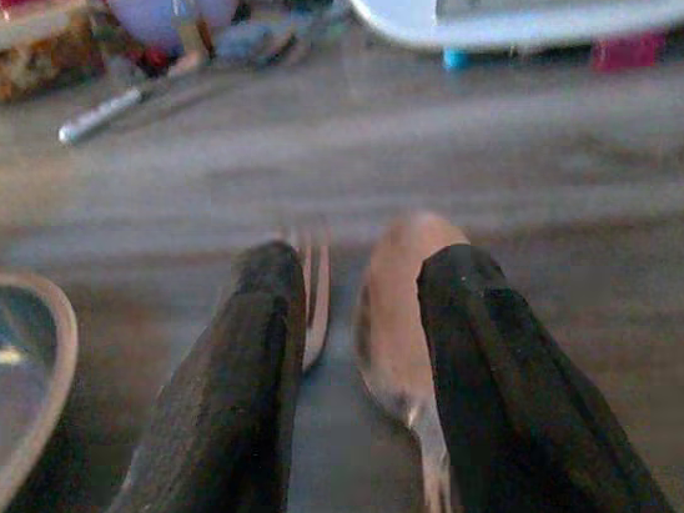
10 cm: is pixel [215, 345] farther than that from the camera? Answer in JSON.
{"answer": false}

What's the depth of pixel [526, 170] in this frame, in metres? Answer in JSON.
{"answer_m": 0.205}

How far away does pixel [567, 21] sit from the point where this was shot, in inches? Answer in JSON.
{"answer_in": 10.5}

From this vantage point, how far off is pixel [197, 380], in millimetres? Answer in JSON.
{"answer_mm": 63}

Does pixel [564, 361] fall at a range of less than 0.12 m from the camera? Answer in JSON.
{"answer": true}

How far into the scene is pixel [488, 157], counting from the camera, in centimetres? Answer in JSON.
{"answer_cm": 21.7}

